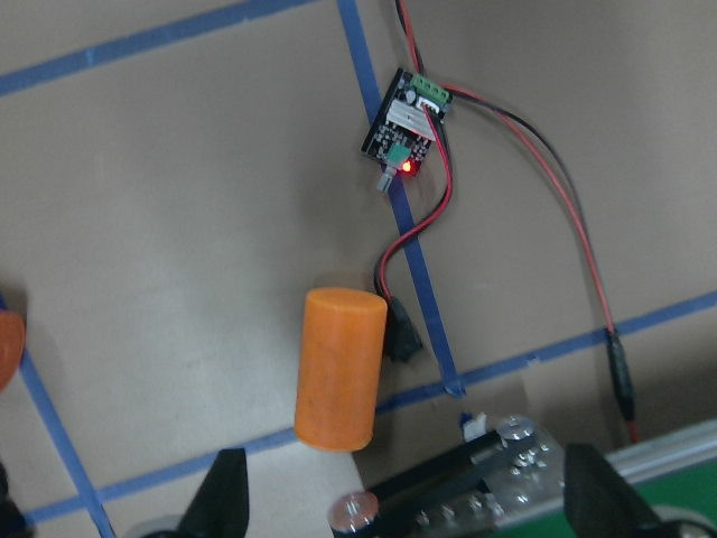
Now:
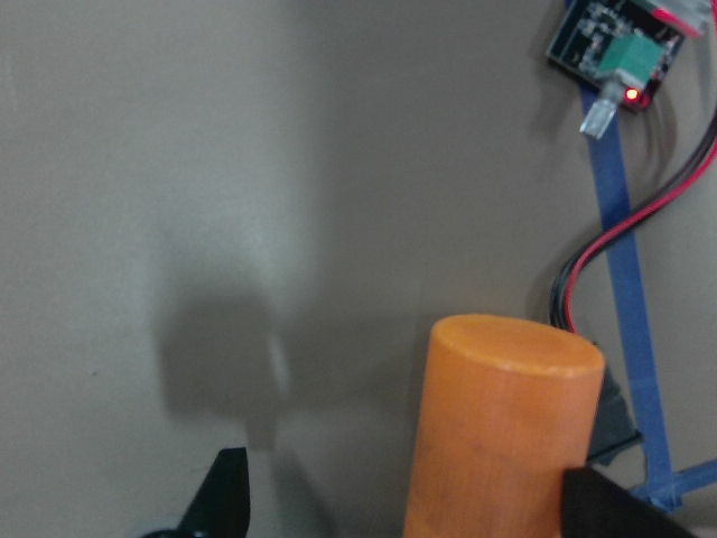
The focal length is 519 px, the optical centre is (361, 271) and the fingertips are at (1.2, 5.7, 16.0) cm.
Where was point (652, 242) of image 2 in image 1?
[428, 243]
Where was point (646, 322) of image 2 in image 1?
[430, 287]
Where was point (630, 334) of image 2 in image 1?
[422, 294]
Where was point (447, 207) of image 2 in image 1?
[317, 226]
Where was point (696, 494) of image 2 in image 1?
[473, 388]
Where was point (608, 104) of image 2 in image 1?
[387, 176]
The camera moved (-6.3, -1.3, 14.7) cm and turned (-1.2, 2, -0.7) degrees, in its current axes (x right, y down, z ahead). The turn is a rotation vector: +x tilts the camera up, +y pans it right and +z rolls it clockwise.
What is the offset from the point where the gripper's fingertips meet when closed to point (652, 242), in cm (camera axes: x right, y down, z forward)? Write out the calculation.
Same point in image 1: (428, 243)
Lens distortion: small
Without the rotation = (428, 243) rotated by (1.2, -2, 0.7) degrees = (410, 233)
Disparity in x = 410 - 652 = -242 px
Pixels from centre = 410 - 361 = 49 px
Depth = (focal length × move right - pixels from centre × move ahead) / disparity = (519 × (-6.3) - 49 × 14.7) / (-242) = (-3269.7 - 720.3) / (-242) = -3990 / (-242) = 16.5 cm
Right of the camera = (x - centre x) × depth / focal length = (652 - 361) × 16.5 / 519 = 9.3 cm
Down from the camera = (y - centre y) × depth / focal length = (242 - 271) × 16.5 / 519 = -0.9 cm
From the fingertips = (right, down, depth) - fingertips = (9.3, -0.9, 16.5) - (1.2, 5.7, 16.0) = (8.1, -6.6, 0.5) cm
Would closing now pinch that exact spot? no
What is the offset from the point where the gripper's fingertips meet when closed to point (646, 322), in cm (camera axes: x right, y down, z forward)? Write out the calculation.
Same point in image 1: (430, 287)
Lens distortion: small
Without the rotation = (430, 287) rotated by (1.2, -2, 0.7) degrees = (411, 277)
Disparity in x = 411 - 646 = -235 px
Pixels from centre = 411 - 361 = 50 px
Depth = (focal length × move right - pixels from centre × move ahead) / disparity = (519 × (-6.3) - 50 × 14.7) / (-235) = (-3269.7 - 735) / (-235) = -4004.7 / (-235) = 17.0 cm
Right of the camera = (x - centre x) × depth / focal length = (646 - 361) × 17.0 / 519 = 9.3 cm
Down from the camera = (y - centre y) × depth / focal length = (322 - 271) × 17.0 / 519 = 1.7 cm
From the fingertips = (right, down, depth) - fingertips = (9.3, 1.7, 17.0) - (1.2, 5.7, 16.0) = (8.1, -4.0, 1.0) cm
Would closing now pinch that exact spot? no
